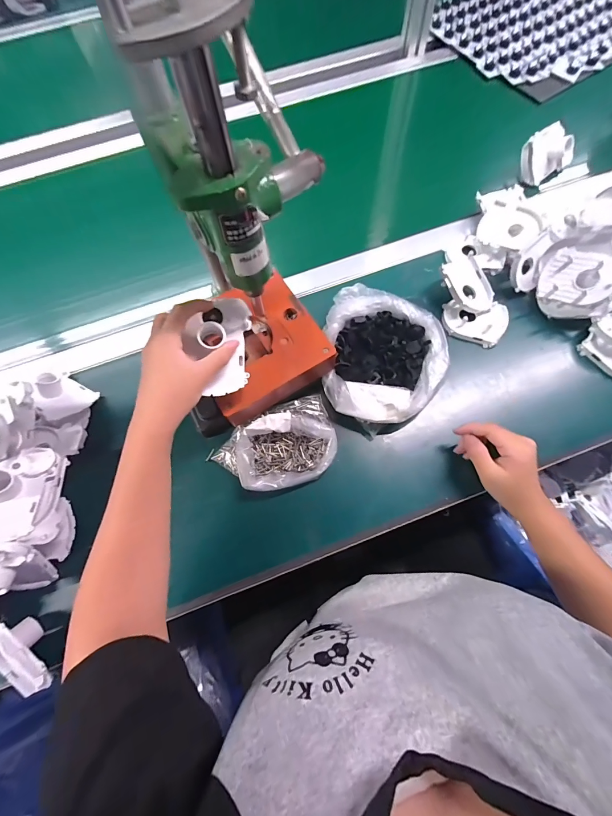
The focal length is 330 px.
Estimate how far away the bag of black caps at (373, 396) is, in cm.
44.5
